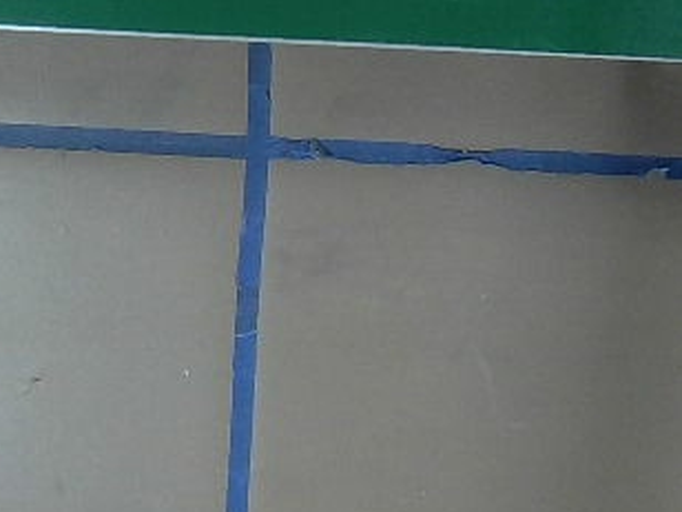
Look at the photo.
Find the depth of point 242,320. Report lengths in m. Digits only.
0.466
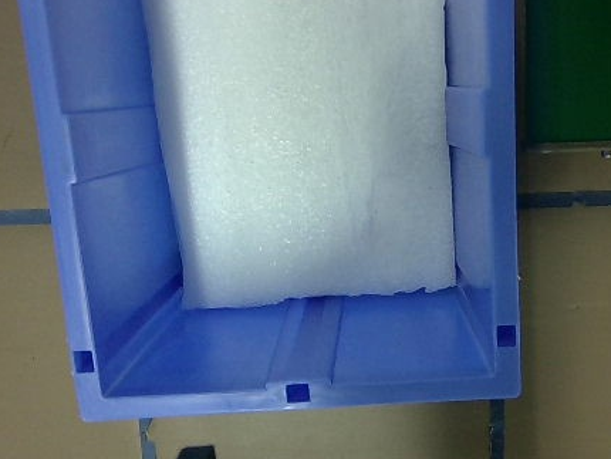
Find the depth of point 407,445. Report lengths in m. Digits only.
0.460
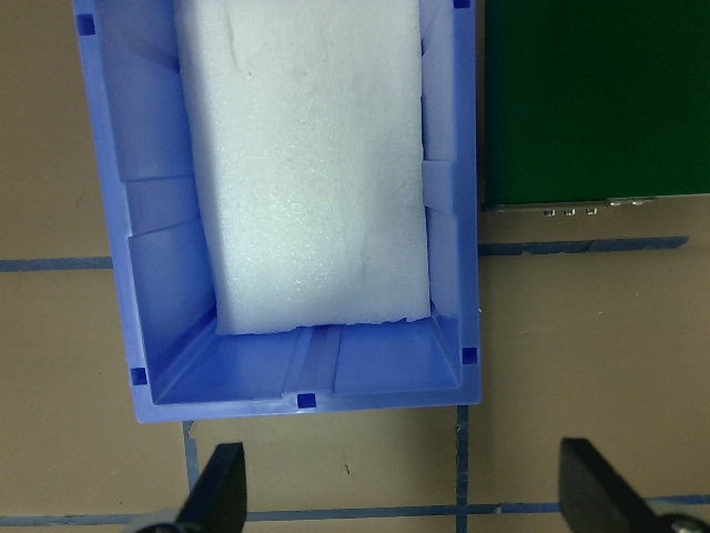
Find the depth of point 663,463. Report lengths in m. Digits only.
0.476
